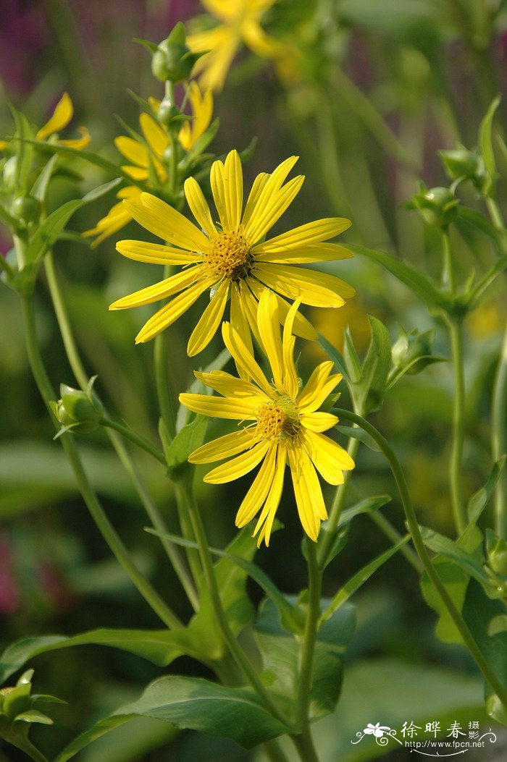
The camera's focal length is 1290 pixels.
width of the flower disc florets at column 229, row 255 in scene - 1.5 centimeters
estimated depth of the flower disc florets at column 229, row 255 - 37.7 centimeters
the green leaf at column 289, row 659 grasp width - 4.2 centimeters
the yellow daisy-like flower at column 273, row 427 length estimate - 7.2 centimeters
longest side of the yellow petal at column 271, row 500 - 2.9 centimeters
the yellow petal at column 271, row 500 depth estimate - 36.3 centimeters
